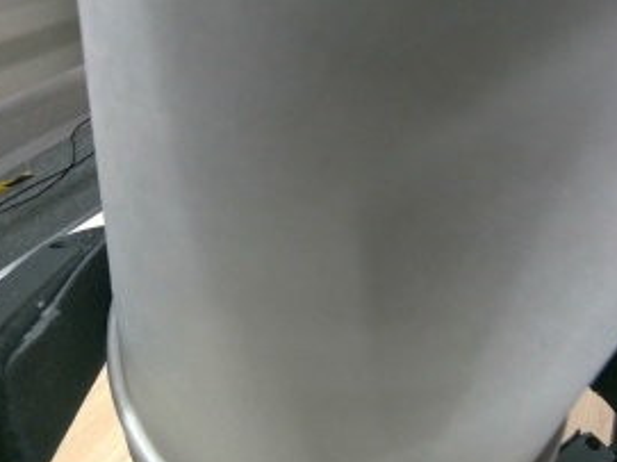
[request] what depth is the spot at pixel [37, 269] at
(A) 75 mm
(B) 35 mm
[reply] A
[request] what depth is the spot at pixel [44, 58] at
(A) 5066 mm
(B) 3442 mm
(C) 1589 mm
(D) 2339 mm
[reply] C
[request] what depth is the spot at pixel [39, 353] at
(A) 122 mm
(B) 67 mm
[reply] B
